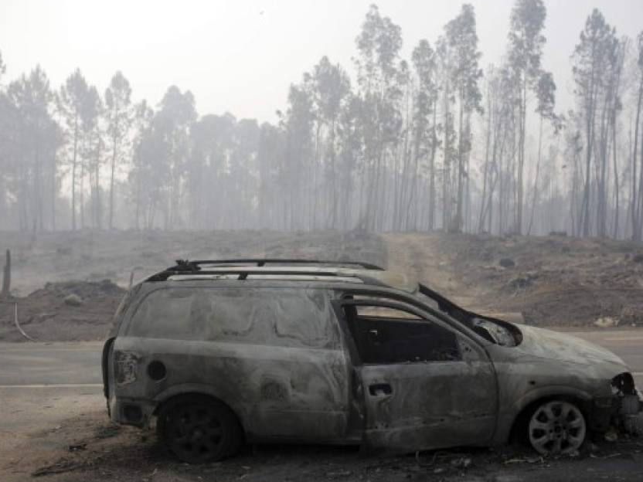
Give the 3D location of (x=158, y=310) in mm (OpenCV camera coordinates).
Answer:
(-1438, 613, 5373)

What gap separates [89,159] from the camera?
56.6 metres

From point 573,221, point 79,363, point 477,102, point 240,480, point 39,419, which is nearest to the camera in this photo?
point 240,480

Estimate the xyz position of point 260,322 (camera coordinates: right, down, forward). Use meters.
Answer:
(-0.52, 0.70, 5.16)

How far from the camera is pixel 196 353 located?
5.14 meters

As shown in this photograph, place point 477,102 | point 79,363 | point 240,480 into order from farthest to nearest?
point 477,102 > point 79,363 > point 240,480

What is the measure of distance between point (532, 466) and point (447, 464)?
2.23ft

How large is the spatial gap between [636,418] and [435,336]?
255cm

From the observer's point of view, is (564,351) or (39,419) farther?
(39,419)

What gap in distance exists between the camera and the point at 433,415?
4891 millimetres

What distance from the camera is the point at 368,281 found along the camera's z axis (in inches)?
207

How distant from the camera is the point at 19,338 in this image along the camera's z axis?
48.3 feet

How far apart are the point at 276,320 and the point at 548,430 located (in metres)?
2.45

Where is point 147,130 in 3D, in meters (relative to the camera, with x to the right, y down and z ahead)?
(-16.60, -10.59, 57.98)

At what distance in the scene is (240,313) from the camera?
5223mm

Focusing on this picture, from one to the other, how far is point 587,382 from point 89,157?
57476 millimetres

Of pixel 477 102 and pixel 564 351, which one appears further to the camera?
pixel 477 102

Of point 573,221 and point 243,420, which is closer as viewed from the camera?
point 243,420

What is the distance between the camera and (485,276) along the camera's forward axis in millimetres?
25332

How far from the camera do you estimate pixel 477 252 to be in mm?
30450

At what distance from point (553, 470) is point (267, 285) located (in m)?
2.78

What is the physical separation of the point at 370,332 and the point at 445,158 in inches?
1592

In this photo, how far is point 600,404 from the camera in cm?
486
